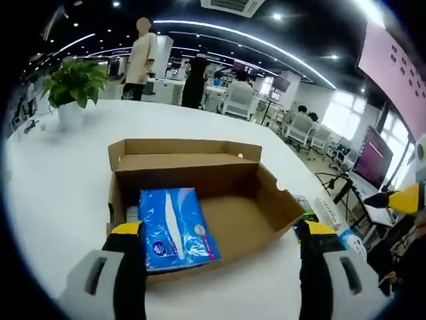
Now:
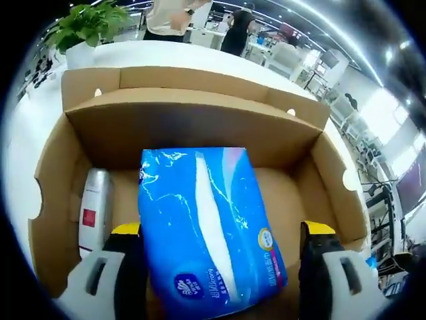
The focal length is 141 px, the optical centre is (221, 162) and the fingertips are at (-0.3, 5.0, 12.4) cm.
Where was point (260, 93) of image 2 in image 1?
[219, 147]
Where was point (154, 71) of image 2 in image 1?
[144, 141]
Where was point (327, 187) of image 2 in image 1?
[271, 194]
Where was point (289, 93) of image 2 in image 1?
[239, 142]
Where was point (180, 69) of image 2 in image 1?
[159, 139]
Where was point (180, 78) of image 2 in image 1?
[160, 146]
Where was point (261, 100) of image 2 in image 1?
[220, 151]
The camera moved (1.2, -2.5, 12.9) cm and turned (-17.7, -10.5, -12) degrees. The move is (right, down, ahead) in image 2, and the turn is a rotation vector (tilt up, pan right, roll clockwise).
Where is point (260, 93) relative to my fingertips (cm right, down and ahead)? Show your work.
Match in image 1: (219, 147)
Lens distortion: too large to triangulate
Estimated depth ≈ 25.0 cm
Right of the camera ≈ 7.8 cm
Down from the camera ≈ -13.7 cm
From the fingertips = (right, down, depth) - fingertips = (7.8, -13.7, 25.0) - (-0.3, 5.0, 12.4) = (8.1, -18.7, 12.6) cm
Would closing now pinch that exact spot? no
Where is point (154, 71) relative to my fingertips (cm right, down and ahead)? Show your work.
Match in image 1: (144, 141)
Lens distortion: too large to triangulate
Estimated depth ≈ 17.8 cm
Right of the camera ≈ -11.2 cm
Down from the camera ≈ -15.2 cm
From the fingertips = (right, down, depth) - fingertips = (-11.2, -15.2, 17.8) - (-0.3, 5.0, 12.4) = (-10.9, -20.2, 5.4) cm
Would closing now pinch that exact spot? no
